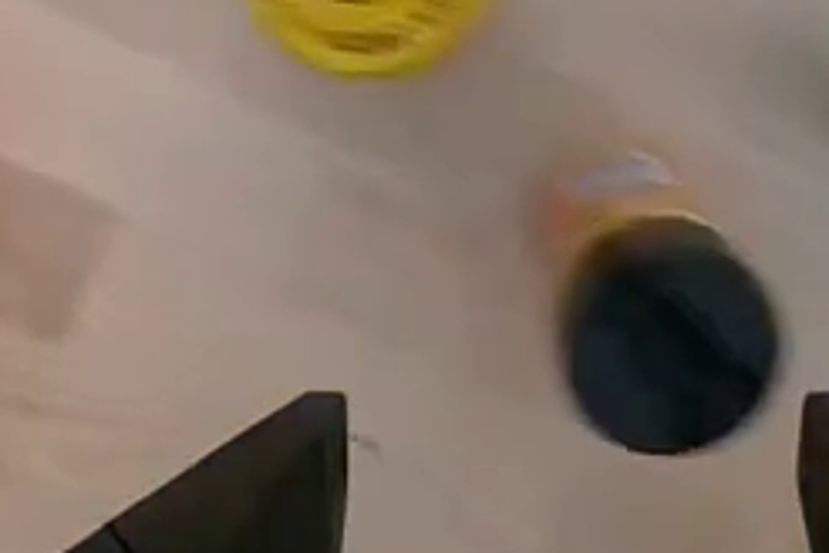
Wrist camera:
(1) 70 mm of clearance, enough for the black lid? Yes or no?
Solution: Yes.
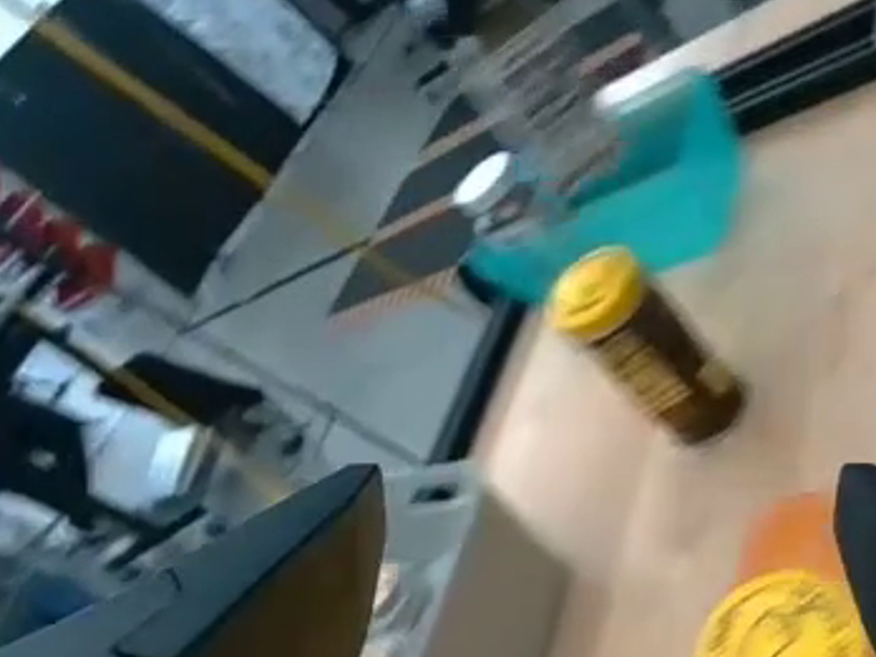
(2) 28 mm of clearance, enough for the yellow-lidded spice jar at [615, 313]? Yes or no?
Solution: No.
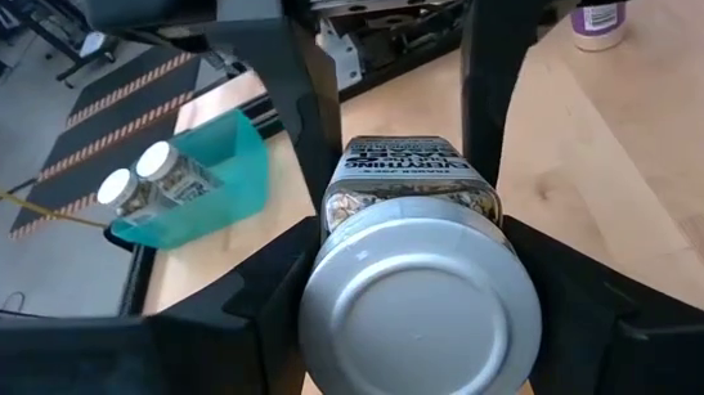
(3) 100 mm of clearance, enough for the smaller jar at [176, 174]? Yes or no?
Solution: Yes.
